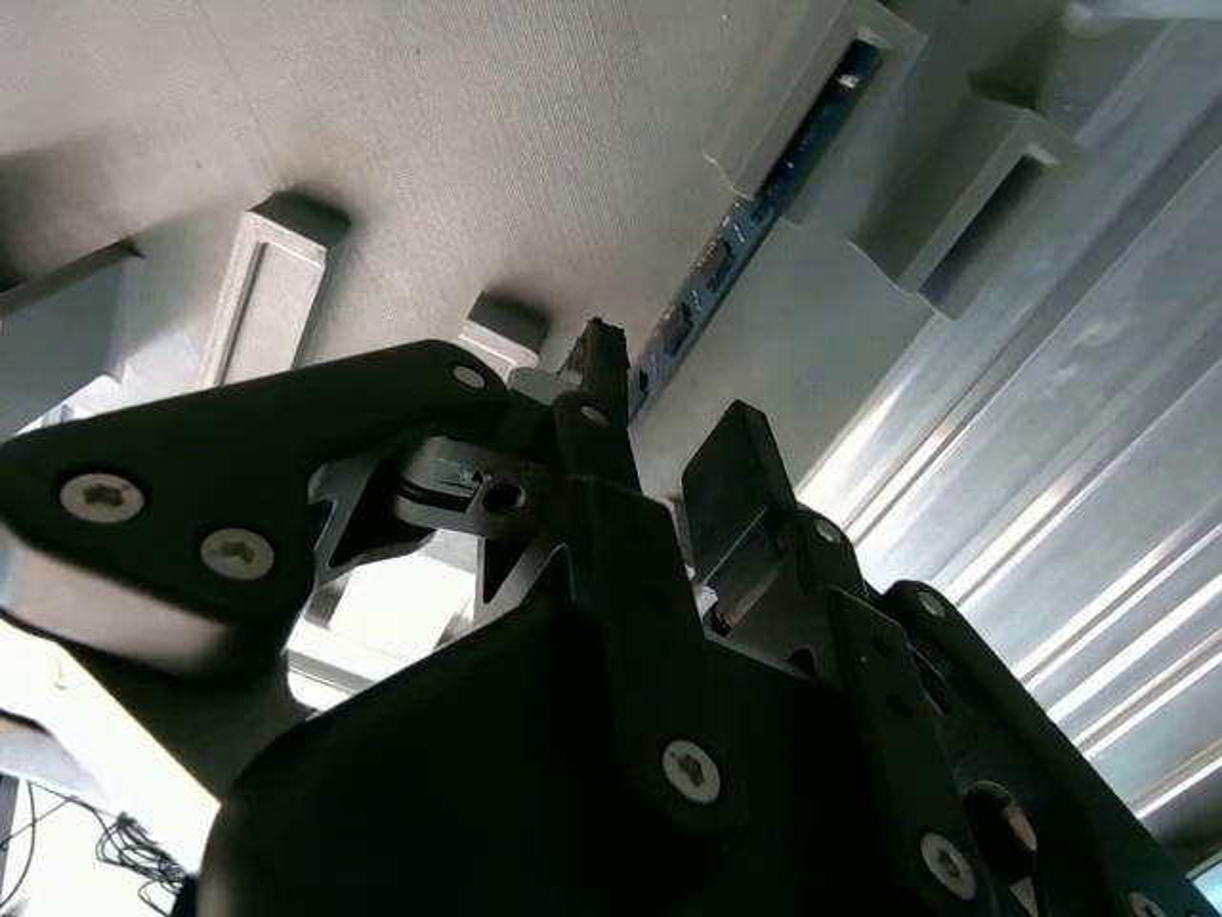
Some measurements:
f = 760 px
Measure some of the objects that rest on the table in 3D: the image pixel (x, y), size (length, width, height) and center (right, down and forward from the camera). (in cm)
- small gray block: [961, 214], [3.4, 1.6, 2.7], [6.5, -5.0, 14.2] cm

